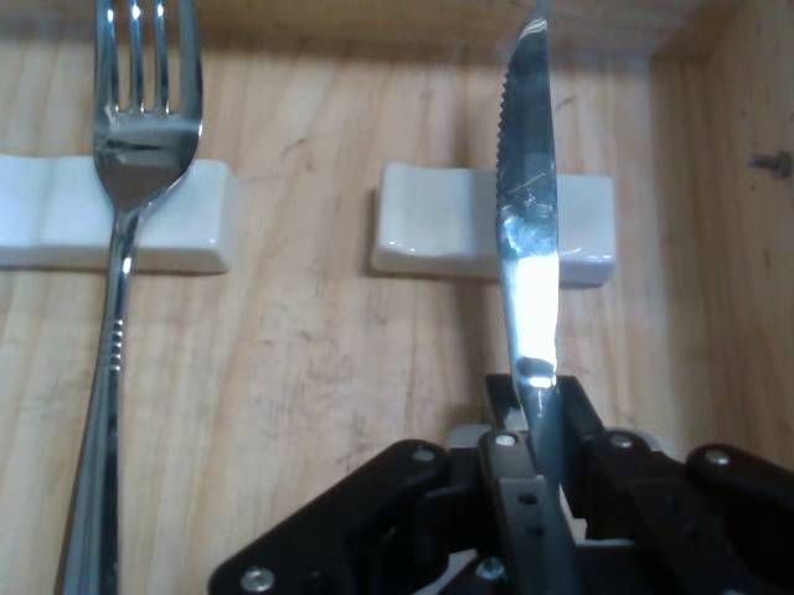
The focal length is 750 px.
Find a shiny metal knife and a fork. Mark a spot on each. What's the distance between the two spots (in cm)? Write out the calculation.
Shiny metal knife: pixel (525, 164), depth ≈ 18.9 cm
Fork: pixel (144, 148), depth ≈ 22.8 cm
Gap across the image ≈ 10.9 cm
Depth gap = 22.8 - 18.9 = 3.9 cm
Total distance = √(gap across the image² + depth gap²) = √(10.9² + 3.9²) = 11.6 cm
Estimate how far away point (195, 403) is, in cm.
22.2
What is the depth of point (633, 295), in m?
0.240
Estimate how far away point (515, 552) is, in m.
0.102
